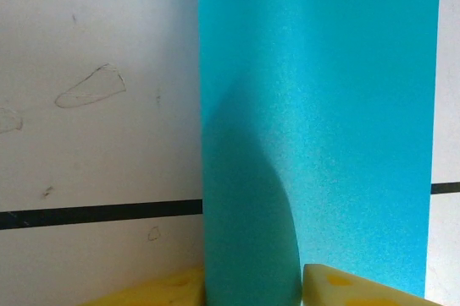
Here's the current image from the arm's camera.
Give the straight-line distance between the teal paper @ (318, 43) and the tool tip. Report lengths in cm. Digits only. 7.0
